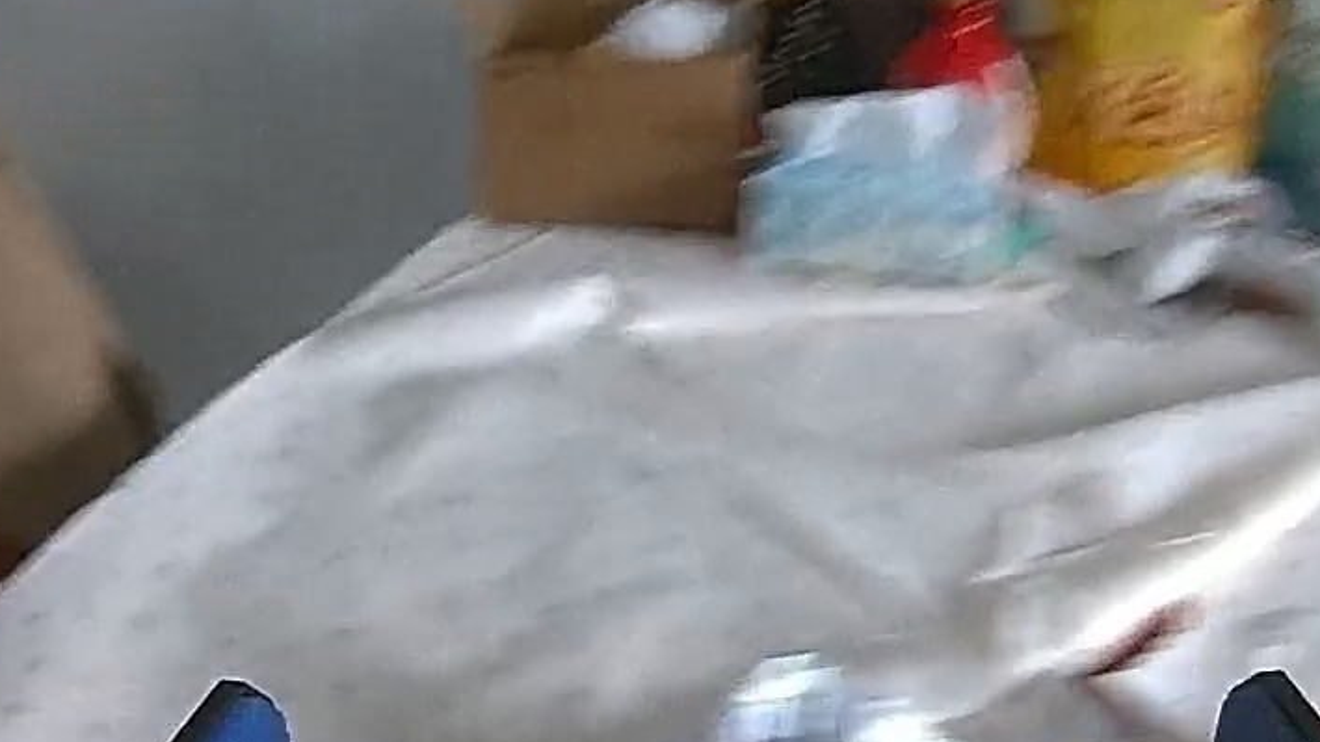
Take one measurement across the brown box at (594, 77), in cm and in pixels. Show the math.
Physical size ≈ 16.8 cm
Edge pixels: (478, 73), (753, 83)
Apparent size = √((753 − 478)² + (83 − 73)²) = 275 px
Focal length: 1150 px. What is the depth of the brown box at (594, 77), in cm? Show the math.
Depth = focal length × physical size ÷ apparent size = 1150 × 16.8 ÷ 275 = 70.3 cm
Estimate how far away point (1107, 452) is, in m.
0.47
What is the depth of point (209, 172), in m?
1.34
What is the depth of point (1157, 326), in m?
0.62
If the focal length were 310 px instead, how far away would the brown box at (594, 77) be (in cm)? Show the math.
Depth = focal length × physical size ÷ apparent size = 310 × 16.8 ÷ 275 = 18.9 cm
